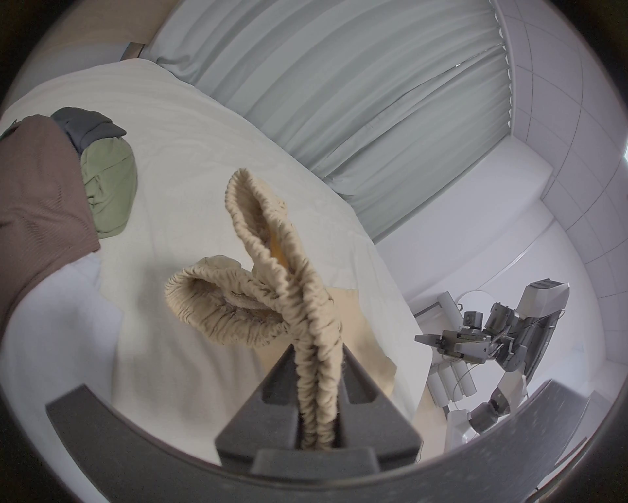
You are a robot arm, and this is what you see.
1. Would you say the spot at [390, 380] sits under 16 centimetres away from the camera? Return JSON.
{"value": false}
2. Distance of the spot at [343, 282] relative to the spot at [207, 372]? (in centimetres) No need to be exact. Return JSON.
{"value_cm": 39}
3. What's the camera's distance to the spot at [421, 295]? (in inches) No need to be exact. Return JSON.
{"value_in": 79}
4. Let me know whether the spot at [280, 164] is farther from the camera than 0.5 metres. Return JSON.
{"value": true}
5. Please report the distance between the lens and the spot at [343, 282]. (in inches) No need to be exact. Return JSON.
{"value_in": 18}
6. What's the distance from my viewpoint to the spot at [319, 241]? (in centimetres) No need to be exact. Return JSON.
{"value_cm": 52}
